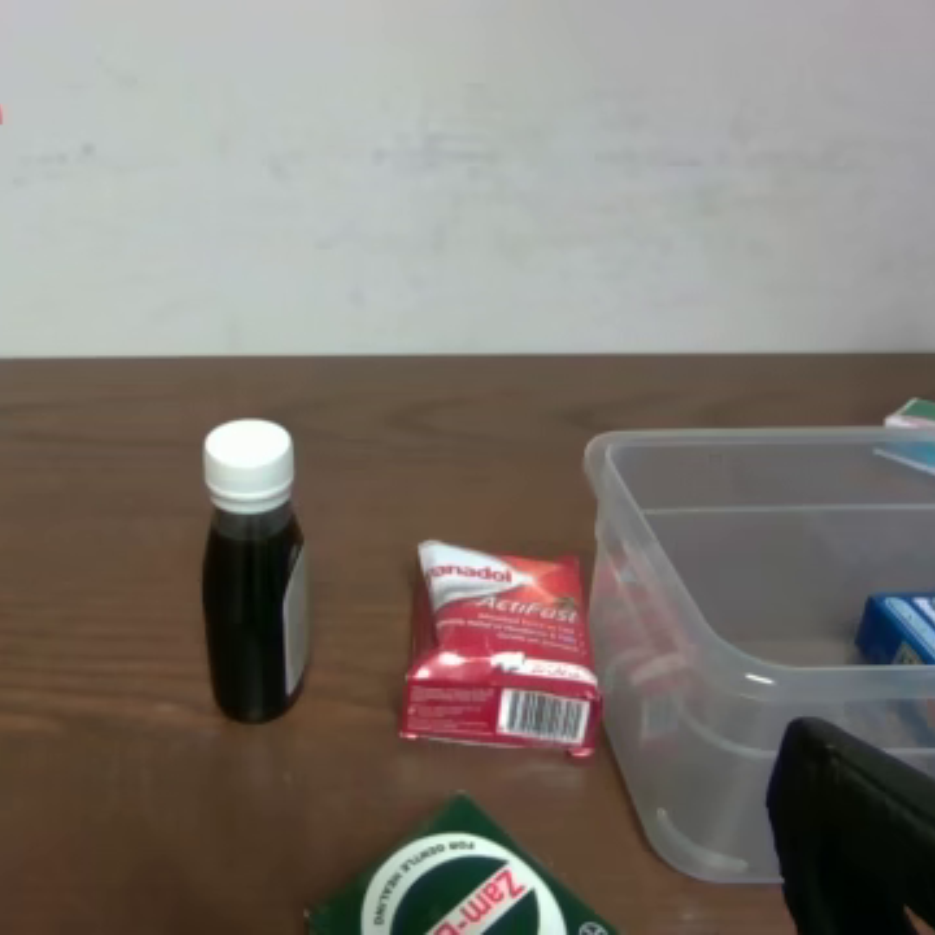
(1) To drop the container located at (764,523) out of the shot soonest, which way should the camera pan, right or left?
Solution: left
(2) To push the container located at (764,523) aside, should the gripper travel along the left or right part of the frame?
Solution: right
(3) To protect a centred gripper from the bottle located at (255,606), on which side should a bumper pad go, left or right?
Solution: left
